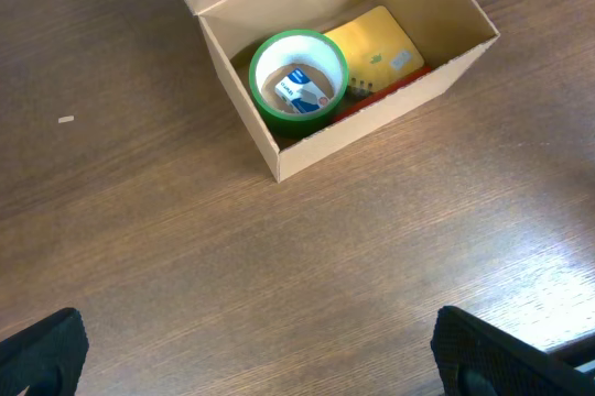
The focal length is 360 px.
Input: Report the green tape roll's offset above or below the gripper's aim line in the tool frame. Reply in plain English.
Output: The up/down move of the end effector in its own frame that lines it up with the green tape roll is 53 mm up.
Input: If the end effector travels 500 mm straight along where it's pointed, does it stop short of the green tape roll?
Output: No.
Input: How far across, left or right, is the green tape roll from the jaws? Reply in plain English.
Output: With respect to the gripper tips, the lateral displacement of the green tape roll is 34 mm right.
